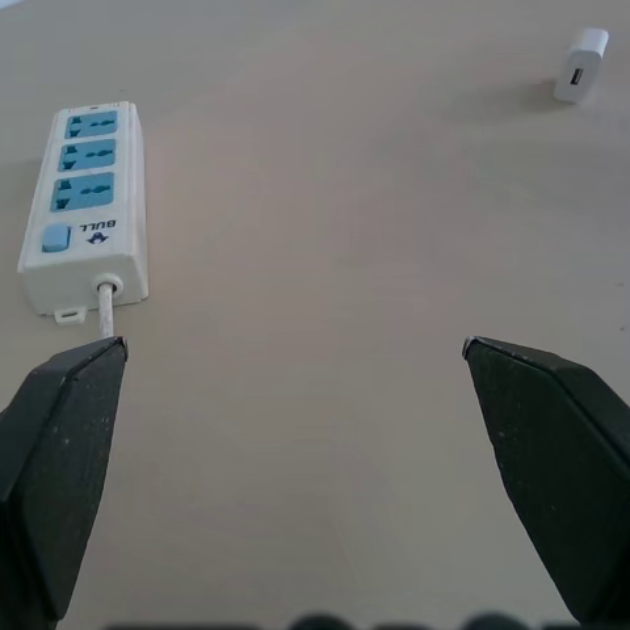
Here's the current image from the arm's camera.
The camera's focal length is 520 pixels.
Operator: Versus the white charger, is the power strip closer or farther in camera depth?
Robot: closer
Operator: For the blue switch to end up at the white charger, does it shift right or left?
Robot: right
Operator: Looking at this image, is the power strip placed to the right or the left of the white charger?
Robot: left
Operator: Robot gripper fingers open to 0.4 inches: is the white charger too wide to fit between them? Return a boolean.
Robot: true
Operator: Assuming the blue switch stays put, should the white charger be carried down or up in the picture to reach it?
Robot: down
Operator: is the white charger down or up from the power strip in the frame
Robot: up
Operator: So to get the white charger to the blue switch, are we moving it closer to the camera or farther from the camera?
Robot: closer
